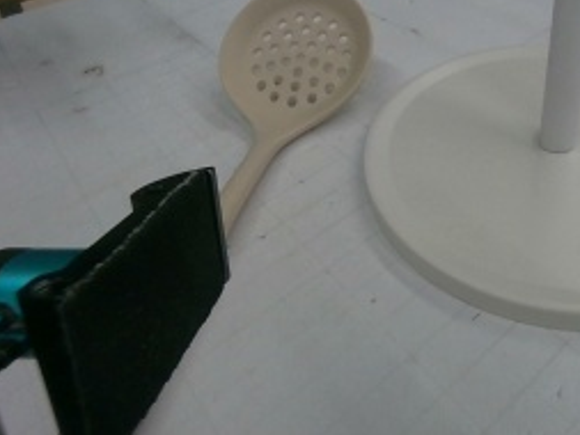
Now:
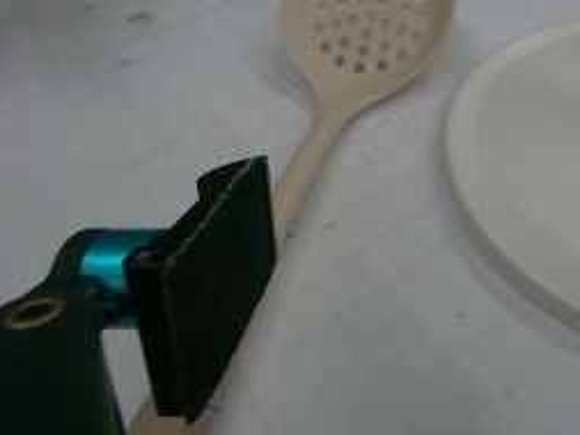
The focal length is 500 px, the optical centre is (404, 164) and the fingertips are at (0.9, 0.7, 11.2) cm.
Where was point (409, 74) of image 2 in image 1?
[334, 104]
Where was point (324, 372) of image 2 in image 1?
[254, 356]
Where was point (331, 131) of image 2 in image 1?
[265, 157]
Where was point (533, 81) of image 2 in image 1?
[441, 103]
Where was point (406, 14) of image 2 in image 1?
[332, 54]
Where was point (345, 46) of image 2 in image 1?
[278, 84]
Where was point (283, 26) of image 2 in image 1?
[222, 69]
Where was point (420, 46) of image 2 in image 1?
[344, 80]
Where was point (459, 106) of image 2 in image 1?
[377, 128]
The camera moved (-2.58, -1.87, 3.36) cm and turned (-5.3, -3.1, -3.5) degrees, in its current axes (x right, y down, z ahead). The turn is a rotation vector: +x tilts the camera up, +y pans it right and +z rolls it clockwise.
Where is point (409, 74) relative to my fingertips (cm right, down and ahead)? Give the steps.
In image 1: (334, 104)
Lens distortion: small
Without the rotation = (334, 104) rotated by (5.3, 3.1, 3.5) degrees = (366, 54)
Parallax in x = 366 - 409 = -43 px
Pixels from centre = 366 - 404 = -38 px
Depth = (focal length * move right - pixels from centre * move ahead) / parallax = (500 * (-2.58) - (-38) * 3.36) / (-43) = (-1290 - (-127.68)) / (-43) = -1162.32 / (-43) = 27.0 cm
Right of the camera = (x - centre x) * depth / focal length = (409 - 404) * 27.0 / 500 = 0.3 cm
Down from the camera = (y - centre y) * depth / focal length = (74 - 164) * 27.0 / 500 = -4.9 cm
Offset = (right, down, depth) - fingertips = (0.3, -4.9, 27.0) - (0.9, 0.7, 11.2) = (-0.6, -5.6, 15.8) cm
Between the fingers? no
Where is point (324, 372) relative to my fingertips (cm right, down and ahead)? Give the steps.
In image 1: (254, 356)
Lens distortion: small
Without the rotation = (254, 356) rotated by (5.3, 3.1, 3.5) degrees = (277, 294)
Parallax in y = 294 - 372 = -78 px
Pixels from centre = 294 - 164 = 130 px
Depth = (focal length * move down - pixels from centre * move ahead) / parallax = (500 * (-1.87) - 130 * 3.36) / (-78) = (-935 - 436.8) / (-78) = -1371.8 / (-78) = 17.6 cm
Right of the camera = (x - centre x) * depth / focal length = (324 - 404) * 17.6 / 500 = -2.8 cm
Down from the camera = (y - centre y) * depth / focal length = (372 - 164) * 17.6 / 500 = 7.3 cm
Offset = (right, down, depth) - fingertips = (-2.8, 7.3, 17.6) - (0.9, 0.7, 11.2) = (-3.7, 6.6, 6.4) cm
Between the fingers? no
